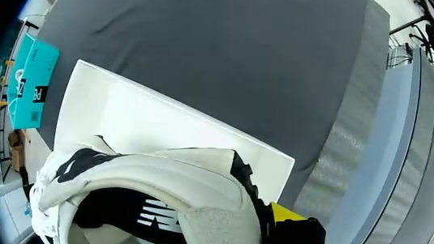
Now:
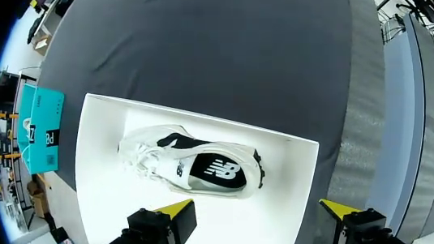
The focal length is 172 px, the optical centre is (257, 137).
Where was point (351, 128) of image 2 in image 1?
[332, 146]
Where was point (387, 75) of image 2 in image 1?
[381, 102]
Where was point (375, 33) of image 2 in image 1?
[380, 58]
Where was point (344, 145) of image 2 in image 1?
[321, 161]
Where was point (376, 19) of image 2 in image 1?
[386, 43]
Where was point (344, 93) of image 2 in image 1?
[333, 111]
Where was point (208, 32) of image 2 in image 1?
[213, 18]
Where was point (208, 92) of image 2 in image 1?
[199, 80]
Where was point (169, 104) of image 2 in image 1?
[157, 84]
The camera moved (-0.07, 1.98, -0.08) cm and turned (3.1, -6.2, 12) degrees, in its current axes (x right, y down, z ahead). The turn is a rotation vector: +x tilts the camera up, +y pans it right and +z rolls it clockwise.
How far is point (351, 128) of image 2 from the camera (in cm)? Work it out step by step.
Same point in image 1: (332, 146)
Lens distortion: too large to triangulate
Depth by eye ≈ 34.8 cm
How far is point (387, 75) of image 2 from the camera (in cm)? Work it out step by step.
Same point in image 1: (381, 102)
Lens distortion: too large to triangulate
Depth by eye ≈ 36.0 cm
